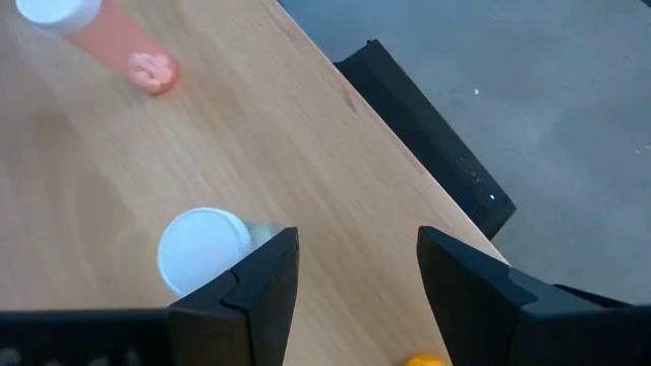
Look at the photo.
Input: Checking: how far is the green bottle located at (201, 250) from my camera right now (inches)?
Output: 3.7in.
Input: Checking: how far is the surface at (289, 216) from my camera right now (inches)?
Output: 6.3in.
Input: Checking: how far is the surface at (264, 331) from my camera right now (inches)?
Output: 2.7in.
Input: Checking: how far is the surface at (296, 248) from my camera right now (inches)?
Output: 3.7in.
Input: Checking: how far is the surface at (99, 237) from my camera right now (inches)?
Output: 6.4in.
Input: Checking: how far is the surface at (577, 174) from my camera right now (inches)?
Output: 43.6in.
